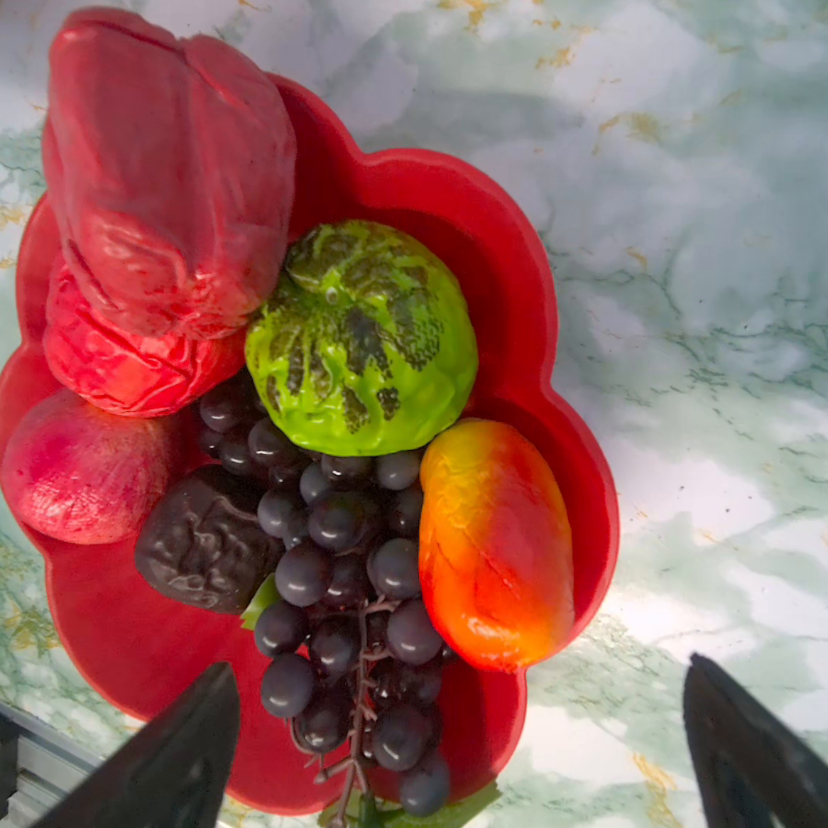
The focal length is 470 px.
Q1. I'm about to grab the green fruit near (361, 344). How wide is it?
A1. 6.8cm.

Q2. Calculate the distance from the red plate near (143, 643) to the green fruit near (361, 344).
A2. 18.9cm.

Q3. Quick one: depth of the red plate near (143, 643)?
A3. 21.8cm.

